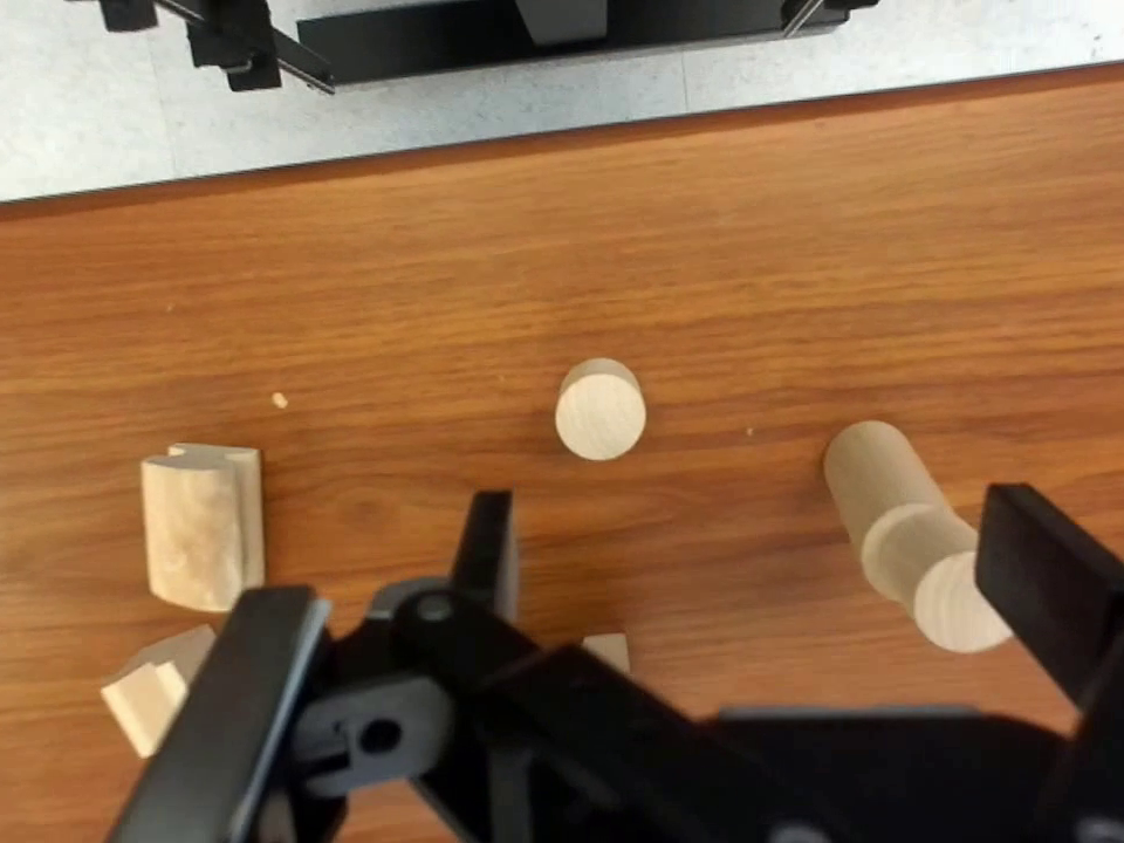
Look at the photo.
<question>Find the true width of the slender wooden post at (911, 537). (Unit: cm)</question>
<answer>~3.2 cm</answer>
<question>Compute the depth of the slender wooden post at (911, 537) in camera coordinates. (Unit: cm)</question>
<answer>~24.0 cm</answer>
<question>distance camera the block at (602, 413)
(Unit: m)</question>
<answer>~0.275 m</answer>
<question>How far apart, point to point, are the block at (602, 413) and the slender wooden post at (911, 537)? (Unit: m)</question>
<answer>~0.100 m</answer>
